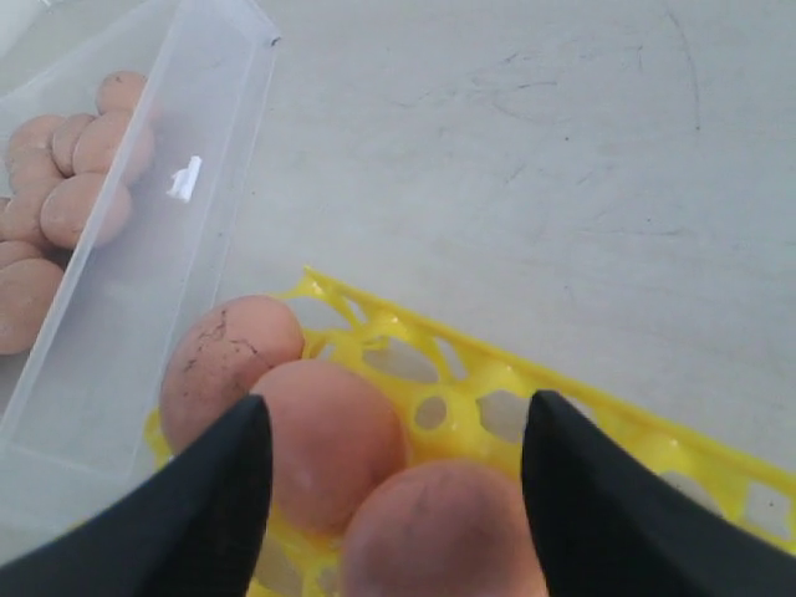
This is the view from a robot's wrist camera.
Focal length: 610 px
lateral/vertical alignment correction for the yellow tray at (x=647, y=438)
Right by 7.1 cm / down by 3.1 cm
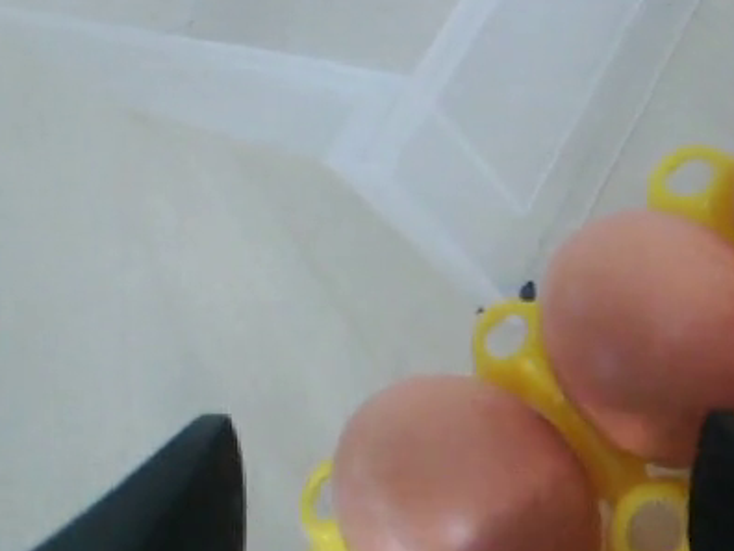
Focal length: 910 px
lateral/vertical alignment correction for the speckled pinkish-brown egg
Right by 0.1 cm / down by 2.2 cm
